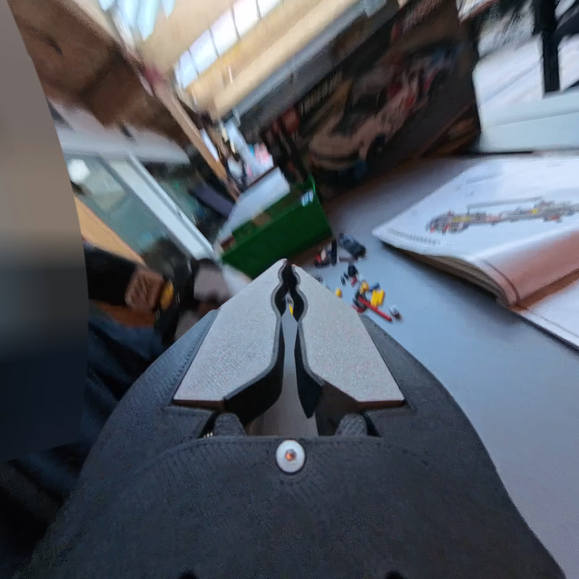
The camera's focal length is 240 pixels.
Estimate the camera's range to the open booklet at [485, 225].
A) 51.7 cm
B) 26.7 cm
B

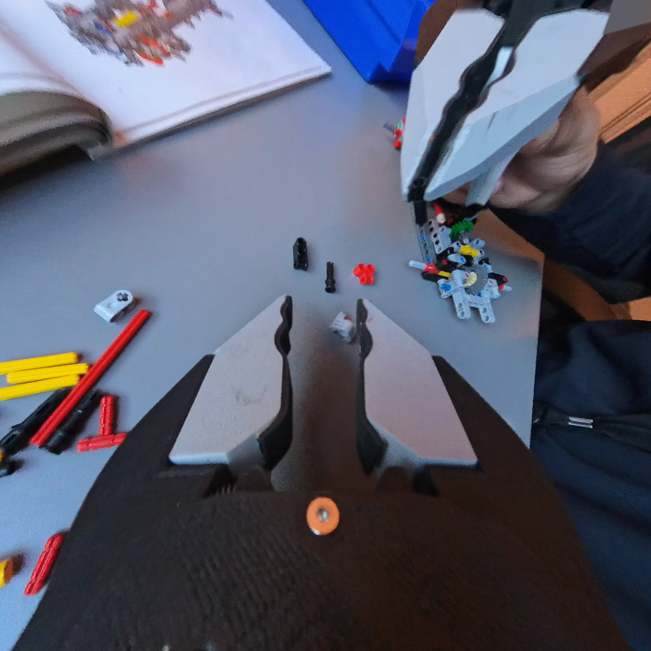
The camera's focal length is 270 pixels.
Estimate the camera's range to the little built model at [465, 274].
A) 13.1 cm
B) 23.8 cm
B

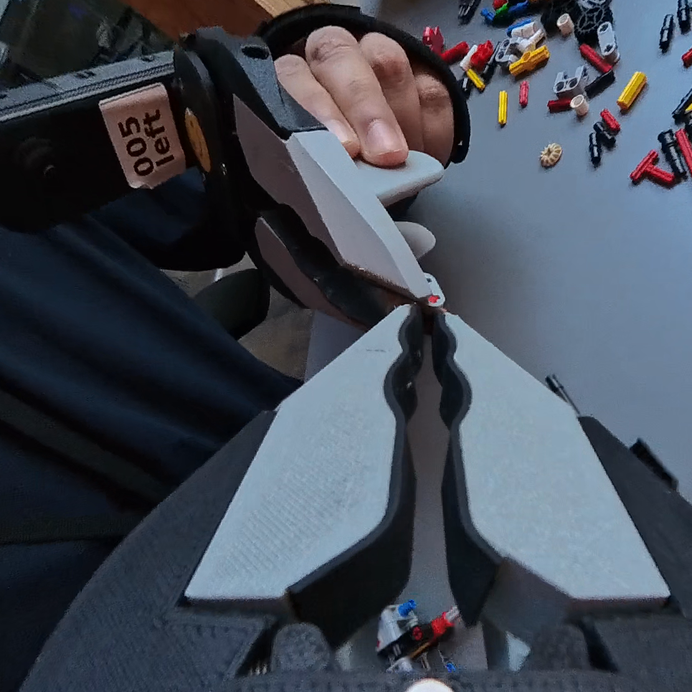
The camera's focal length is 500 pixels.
Estimate the camera's range to the surface at [614, 298].
A) 32.9 cm
B) 22.0 cm
B

